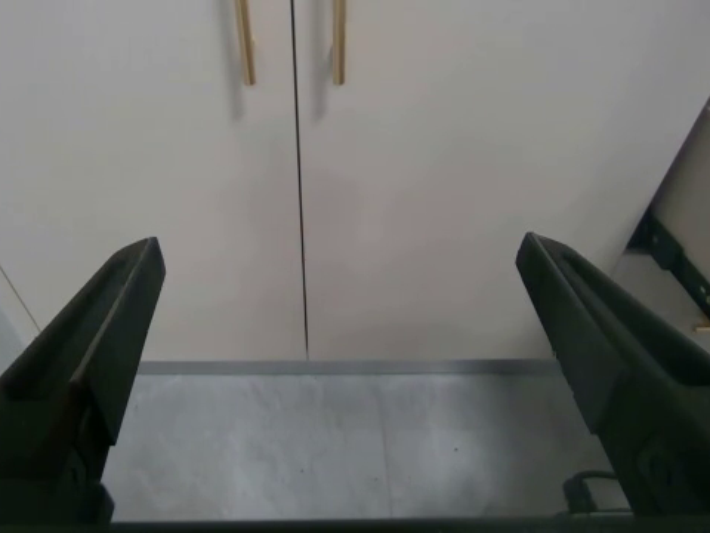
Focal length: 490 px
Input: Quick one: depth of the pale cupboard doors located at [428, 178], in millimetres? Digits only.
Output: 565
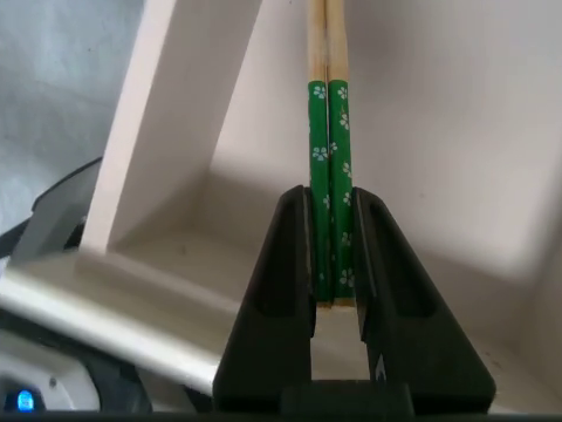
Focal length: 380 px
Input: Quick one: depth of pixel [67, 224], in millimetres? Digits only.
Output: 567
